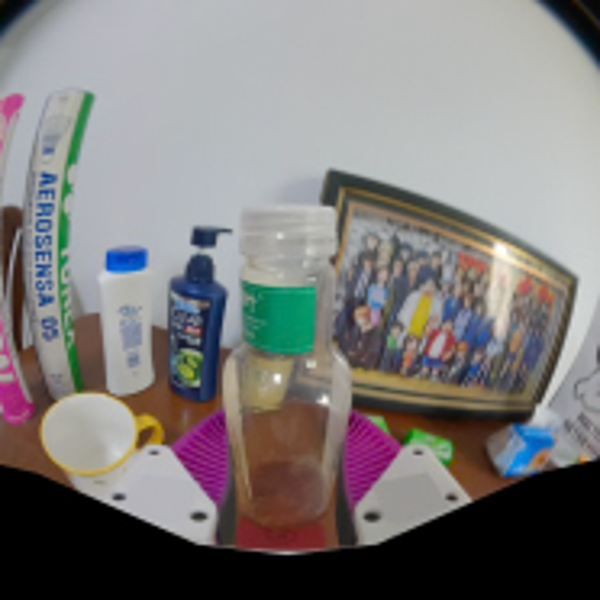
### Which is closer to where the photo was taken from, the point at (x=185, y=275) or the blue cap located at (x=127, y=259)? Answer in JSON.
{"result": "blue cap located at (x=127, y=259)"}

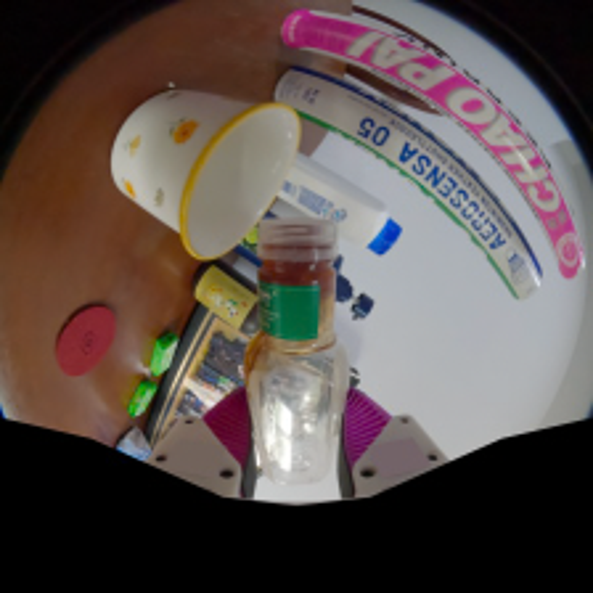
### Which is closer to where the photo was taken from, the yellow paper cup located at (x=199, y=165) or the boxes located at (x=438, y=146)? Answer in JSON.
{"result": "yellow paper cup"}

